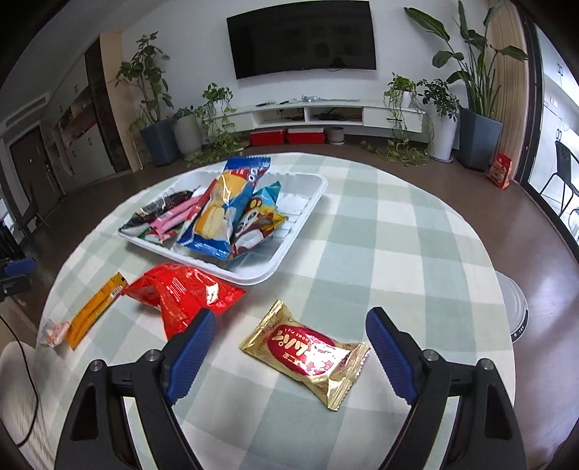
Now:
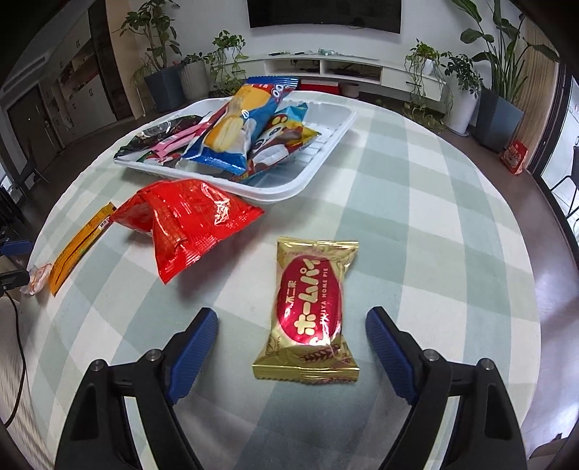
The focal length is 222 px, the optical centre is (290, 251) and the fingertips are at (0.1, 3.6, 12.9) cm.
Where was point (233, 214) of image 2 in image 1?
[221, 295]
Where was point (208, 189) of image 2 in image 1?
[200, 275]
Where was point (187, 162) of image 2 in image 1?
[182, 247]
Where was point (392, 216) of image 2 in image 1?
[357, 281]
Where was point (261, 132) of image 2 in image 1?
[241, 215]
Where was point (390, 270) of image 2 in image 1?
[352, 331]
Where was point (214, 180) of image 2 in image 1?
[205, 266]
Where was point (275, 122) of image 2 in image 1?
[252, 205]
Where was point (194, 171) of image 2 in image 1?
[188, 255]
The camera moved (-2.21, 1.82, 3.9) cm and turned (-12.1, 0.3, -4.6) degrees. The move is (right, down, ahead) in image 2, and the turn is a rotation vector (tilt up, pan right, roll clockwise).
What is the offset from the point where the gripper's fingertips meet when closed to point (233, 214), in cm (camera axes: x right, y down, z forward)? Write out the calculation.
In image 1: (221, 295)
Lens distortion: too large to triangulate
Depth ≈ 13.6 cm
Right of the camera = (x - centre x) × depth / focal length = (233 - 290) × 13.6 / 222 = -3.5 cm
Down from the camera = (y - centre y) × depth / focal length = (214 - 251) × 13.6 / 222 = -2.3 cm
Offset = (right, down, depth) - fingertips = (-3.5, -2.3, 13.6) - (0.1, 3.6, 12.9) = (-3.6, -5.9, 0.7) cm
Would the fingertips close on that exact spot? no
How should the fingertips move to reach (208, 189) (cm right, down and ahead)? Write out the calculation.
In image 1: (200, 275)
Lens distortion: too large to triangulate
Depth ≈ 13.6 cm
Right of the camera ≈ -5.4 cm
Down from the camera ≈ -4.1 cm
Offset = (right, down, depth) - fingertips = (-5.4, -4.1, 13.6) - (0.1, 3.6, 12.9) = (-5.5, -7.7, 0.7) cm
Would the fingertips close on that exact spot? no
